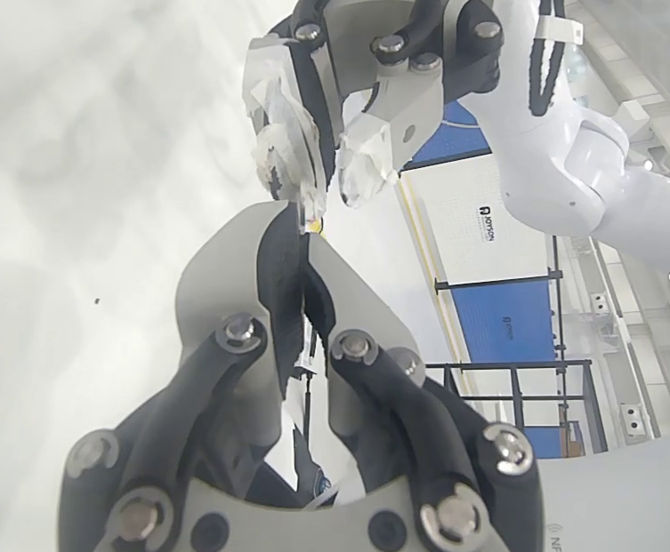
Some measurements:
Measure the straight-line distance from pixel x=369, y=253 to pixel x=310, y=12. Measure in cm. Roughly 265.8 cm.
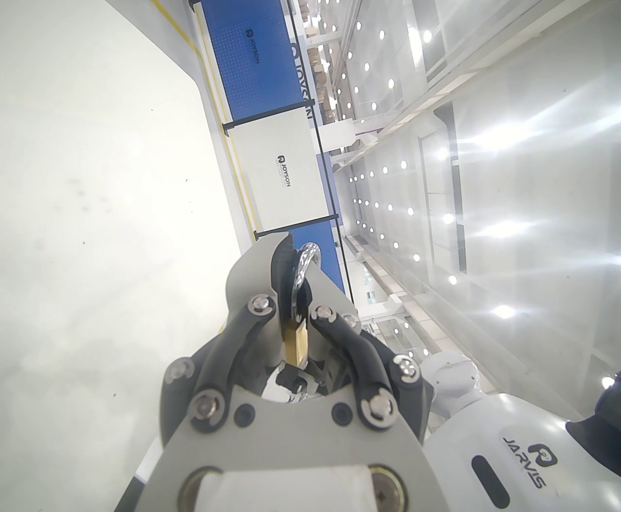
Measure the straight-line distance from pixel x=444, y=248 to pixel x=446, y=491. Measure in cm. Roughly 554.0 cm.
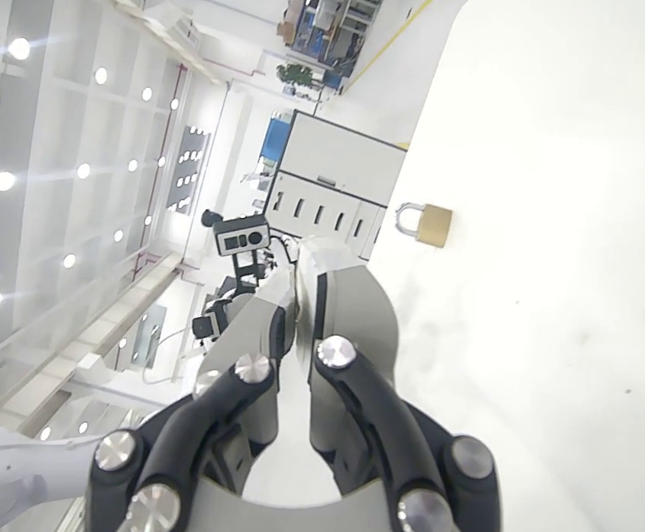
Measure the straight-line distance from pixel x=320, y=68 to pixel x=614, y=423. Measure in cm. Roughly 689.5 cm.
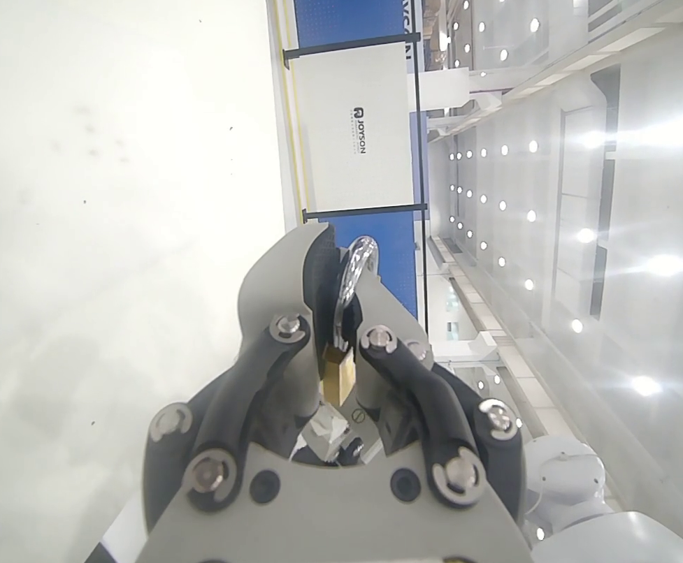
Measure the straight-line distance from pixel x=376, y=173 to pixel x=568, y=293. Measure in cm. Roughly 398.3 cm.
